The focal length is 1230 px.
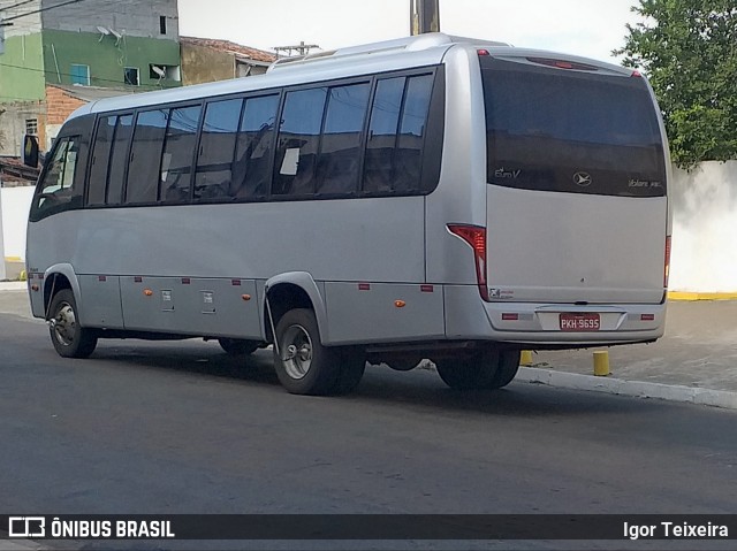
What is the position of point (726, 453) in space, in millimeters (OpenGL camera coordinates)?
(2707, -1351, -9289)

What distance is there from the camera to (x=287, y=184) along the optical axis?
481 inches

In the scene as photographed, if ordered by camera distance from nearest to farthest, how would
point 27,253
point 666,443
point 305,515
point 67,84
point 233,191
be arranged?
1. point 305,515
2. point 666,443
3. point 233,191
4. point 27,253
5. point 67,84

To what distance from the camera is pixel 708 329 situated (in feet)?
51.5

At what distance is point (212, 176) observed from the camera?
13.2 m

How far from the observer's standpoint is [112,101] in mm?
15195

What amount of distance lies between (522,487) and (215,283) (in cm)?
591

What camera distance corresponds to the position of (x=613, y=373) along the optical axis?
13.4 meters

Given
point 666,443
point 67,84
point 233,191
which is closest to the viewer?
point 666,443

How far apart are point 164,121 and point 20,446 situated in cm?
545

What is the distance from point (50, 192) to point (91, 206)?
1154 mm

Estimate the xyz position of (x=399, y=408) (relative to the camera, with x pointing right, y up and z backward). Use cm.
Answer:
(28, -125, -1145)

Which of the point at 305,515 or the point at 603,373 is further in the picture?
the point at 603,373

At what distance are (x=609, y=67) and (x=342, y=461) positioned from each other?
15.9ft

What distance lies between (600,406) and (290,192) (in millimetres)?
3669

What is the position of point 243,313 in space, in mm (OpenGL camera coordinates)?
(-1301, -396, -12773)

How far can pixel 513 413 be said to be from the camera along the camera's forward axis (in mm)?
11234

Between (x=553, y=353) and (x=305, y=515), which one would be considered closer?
(x=305, y=515)

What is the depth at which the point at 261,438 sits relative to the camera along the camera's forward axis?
386 inches

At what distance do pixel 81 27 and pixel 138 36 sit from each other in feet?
11.9

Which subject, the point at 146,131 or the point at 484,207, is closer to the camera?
the point at 484,207

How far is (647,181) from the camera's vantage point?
37.3 feet

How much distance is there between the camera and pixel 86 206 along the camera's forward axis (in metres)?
15.2
